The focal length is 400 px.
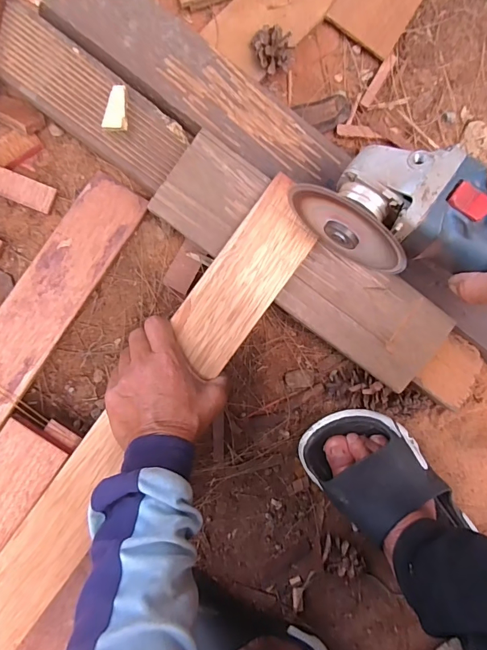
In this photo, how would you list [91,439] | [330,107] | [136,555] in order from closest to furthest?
1. [136,555]
2. [91,439]
3. [330,107]

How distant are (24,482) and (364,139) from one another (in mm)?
491

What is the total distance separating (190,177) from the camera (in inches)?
14.61

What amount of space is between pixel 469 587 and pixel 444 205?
0.27 m

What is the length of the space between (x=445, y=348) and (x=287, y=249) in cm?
20.3

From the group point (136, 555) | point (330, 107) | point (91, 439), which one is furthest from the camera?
point (330, 107)

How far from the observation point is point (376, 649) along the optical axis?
0.46 m

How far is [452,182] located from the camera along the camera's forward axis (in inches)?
10.77

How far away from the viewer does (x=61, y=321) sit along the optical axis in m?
0.40

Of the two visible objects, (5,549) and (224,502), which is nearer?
(5,549)

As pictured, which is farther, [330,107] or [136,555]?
[330,107]

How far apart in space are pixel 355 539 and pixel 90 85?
551 mm

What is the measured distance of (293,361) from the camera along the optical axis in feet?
1.44

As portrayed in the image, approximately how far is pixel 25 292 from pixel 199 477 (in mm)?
267

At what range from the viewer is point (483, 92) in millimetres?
442

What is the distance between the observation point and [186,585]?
26.0 centimetres

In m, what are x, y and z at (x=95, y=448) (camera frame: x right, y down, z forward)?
(-0.136, 0.113, 0.367)

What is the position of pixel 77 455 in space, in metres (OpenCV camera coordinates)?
(-0.154, 0.120, 0.369)

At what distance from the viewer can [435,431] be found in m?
0.46

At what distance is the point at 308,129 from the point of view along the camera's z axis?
15.34 inches

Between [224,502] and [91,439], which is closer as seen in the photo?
[91,439]

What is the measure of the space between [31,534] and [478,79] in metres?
0.66

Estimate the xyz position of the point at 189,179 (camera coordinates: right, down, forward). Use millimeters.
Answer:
(-50, -136, 371)
